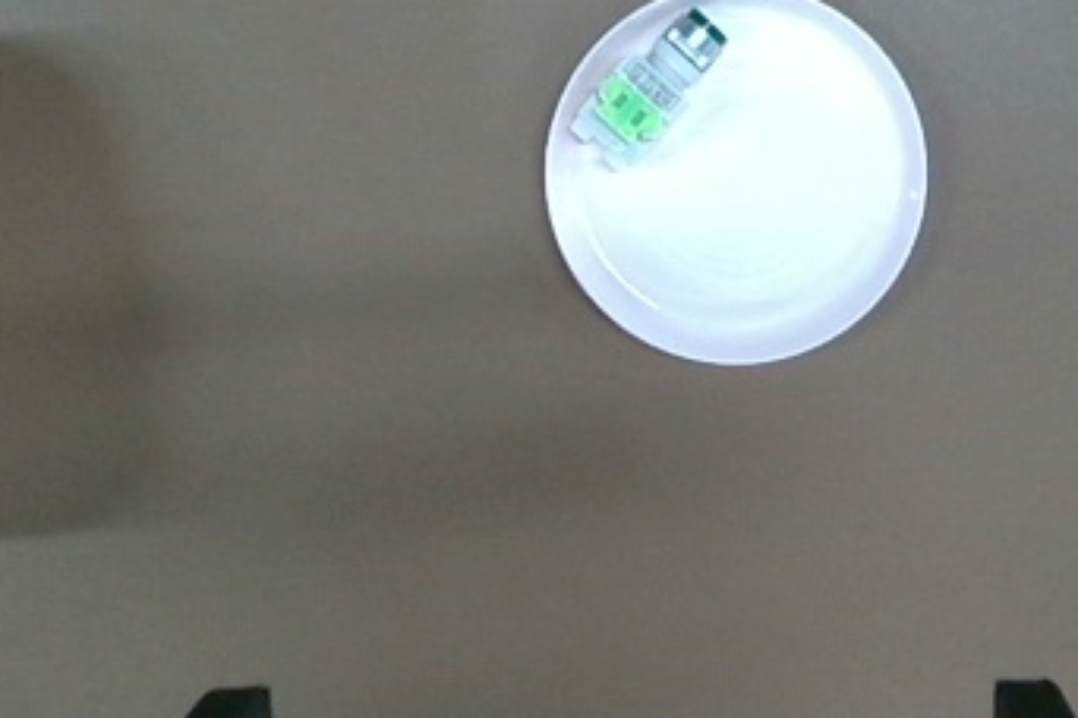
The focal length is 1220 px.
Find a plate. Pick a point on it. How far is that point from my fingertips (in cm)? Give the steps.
Where the fingertips would meet: at (636, 706), depth ~ 16.4 cm
Plate: at (761, 225), depth ~ 60.4 cm
Forward = object depth - fingertip depth = 60.4 - 16.4 = 44.0 cm
Right of the fingertips ~ 3.3 cm
Down from the fingertips ~ -7.8 cm
Straight-line distance = sqrt(forward**2 + right**2 + down**2) = sqrt(44.0**2 + 3.3**2 + (-7.8)**2) = 44.8 cm
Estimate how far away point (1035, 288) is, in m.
0.611
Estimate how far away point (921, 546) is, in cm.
62.9
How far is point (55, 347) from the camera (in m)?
0.624
